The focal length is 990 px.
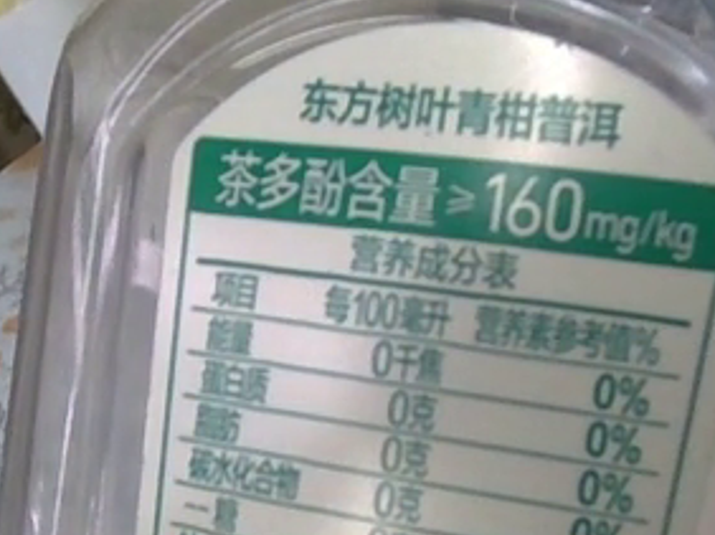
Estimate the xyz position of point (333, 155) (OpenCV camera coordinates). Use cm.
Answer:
(-0.1, -0.6, 5.5)

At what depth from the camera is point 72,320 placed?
2.38 inches

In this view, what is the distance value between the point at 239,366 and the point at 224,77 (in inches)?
0.66

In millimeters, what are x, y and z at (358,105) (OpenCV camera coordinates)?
(0, -9, 55)

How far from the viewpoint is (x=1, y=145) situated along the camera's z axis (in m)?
0.84

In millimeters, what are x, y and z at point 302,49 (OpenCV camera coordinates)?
(-3, -12, 56)

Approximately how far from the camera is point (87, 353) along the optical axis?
0.06 meters

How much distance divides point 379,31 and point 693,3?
0.056 ft

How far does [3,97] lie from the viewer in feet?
2.74

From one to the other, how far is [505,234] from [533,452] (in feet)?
0.04

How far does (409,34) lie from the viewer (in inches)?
2.16

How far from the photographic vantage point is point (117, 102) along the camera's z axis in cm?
6.1

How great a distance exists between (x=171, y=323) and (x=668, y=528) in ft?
0.10

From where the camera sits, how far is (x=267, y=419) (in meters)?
0.05

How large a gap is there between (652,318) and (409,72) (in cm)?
1.8

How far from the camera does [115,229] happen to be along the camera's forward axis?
0.06 m

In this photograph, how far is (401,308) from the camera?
5.3 cm
